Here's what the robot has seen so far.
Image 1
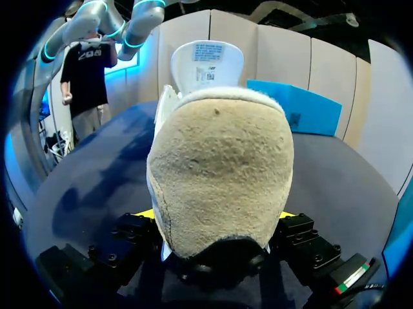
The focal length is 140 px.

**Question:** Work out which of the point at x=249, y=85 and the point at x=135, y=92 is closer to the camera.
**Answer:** The point at x=249, y=85.

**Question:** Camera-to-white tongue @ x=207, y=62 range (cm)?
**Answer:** ~12.5 centimeters.

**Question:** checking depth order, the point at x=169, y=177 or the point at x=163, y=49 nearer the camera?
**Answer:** The point at x=169, y=177.

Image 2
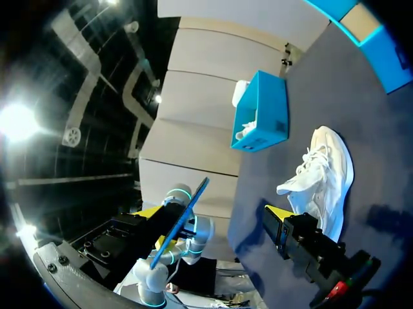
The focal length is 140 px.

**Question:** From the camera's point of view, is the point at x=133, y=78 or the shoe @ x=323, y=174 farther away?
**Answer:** The point at x=133, y=78.

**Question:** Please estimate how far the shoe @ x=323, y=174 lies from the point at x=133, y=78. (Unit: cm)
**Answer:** ~533.5 centimeters.

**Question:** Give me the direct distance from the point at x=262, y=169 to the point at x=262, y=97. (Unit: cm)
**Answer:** ~34.8 centimeters.

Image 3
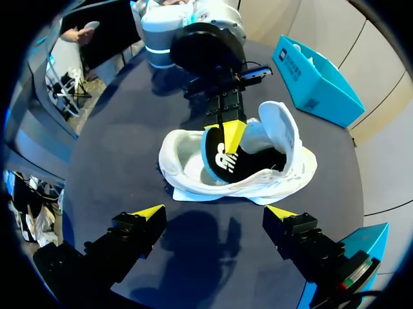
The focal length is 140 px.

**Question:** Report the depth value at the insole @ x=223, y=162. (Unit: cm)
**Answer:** ~14.6 centimeters.

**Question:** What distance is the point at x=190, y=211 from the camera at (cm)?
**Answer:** ~21.7 centimeters.

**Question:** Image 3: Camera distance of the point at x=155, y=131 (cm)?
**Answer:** ~26.7 centimeters.

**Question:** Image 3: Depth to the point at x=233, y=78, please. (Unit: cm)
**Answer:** ~14.3 centimeters.

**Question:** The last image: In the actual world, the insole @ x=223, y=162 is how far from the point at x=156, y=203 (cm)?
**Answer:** ~15.2 centimeters.

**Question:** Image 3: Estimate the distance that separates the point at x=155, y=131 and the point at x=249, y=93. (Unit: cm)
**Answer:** ~26.7 centimeters.

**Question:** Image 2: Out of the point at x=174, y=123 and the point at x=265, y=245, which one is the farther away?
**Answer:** The point at x=174, y=123.

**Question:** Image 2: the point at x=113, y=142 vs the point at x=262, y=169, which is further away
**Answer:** The point at x=113, y=142.

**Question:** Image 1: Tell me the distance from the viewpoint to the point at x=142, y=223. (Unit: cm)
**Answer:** ~6.7 centimeters.

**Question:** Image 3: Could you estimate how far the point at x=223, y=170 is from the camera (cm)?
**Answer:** ~14.5 centimeters.

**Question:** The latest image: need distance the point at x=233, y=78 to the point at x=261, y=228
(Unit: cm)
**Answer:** ~24.6 centimeters.

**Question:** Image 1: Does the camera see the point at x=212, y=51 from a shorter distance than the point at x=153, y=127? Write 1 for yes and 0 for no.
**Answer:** 1

